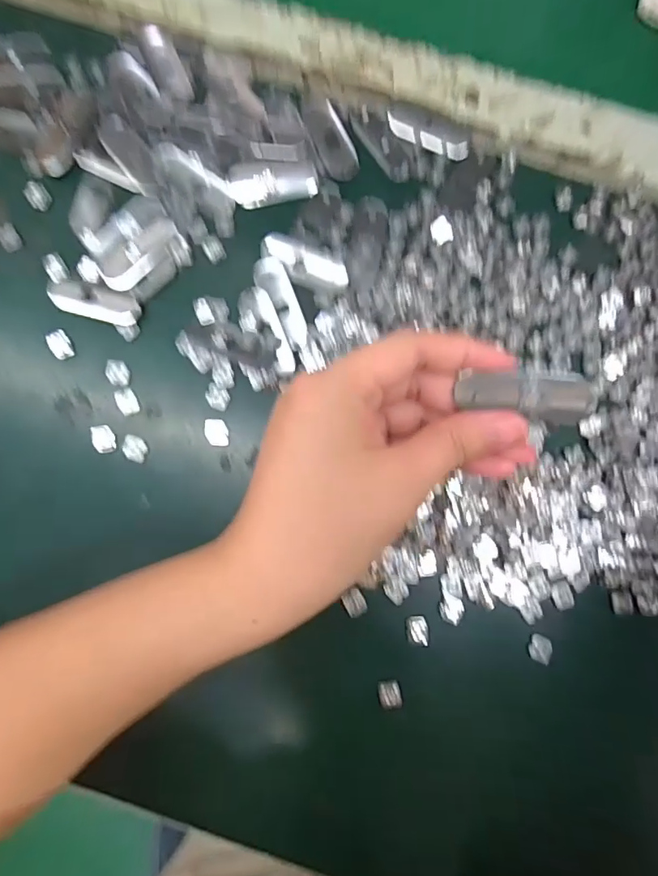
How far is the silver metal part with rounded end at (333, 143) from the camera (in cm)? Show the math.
Edges: (310, 93), (349, 180)
Actual size ≈ 5.5 cm
Apparent size = √((349 - 310)² + (180 - 93)²) = 95 px
Focal length ≈ 510 px
Distance = focal length × actual size / apparent size = 510 × 5.5 / 95 = 29.5 cm
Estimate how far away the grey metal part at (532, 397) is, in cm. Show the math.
Edges: (453, 387), (594, 403)
Actual size ≈ 5.3 cm
Apparent size = √((594 - 453)² + (403 - 387)²) = 142 px
Distance = focal length × actual size / apparent size = 510 × 5.3 / 142 = 19.0 cm
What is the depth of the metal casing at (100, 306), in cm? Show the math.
Edges: (46, 289), (141, 315)
Actual size ≈ 5.4 cm
Apparent size = √((141 - 46)² + (315 - 289)²) = 98 px
Distance = focal length × actual size / apparent size = 510 × 5.4 / 98 = 28.1 cm
